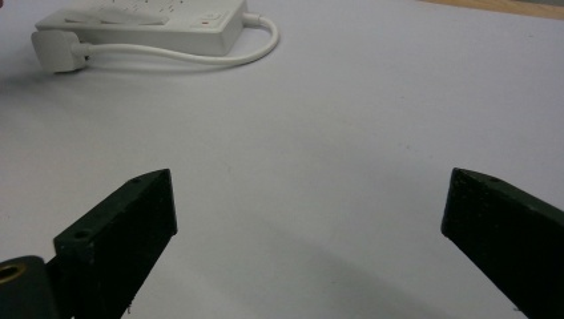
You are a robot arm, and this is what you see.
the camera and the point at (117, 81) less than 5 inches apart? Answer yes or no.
no

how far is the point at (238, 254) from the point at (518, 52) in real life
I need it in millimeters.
About 287 millimeters, straight-line.

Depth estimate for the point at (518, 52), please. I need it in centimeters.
Estimated at 25.0 centimeters.

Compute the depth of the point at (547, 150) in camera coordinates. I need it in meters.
Around 0.177 meters.

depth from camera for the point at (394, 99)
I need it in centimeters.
About 22.0 centimeters from the camera.

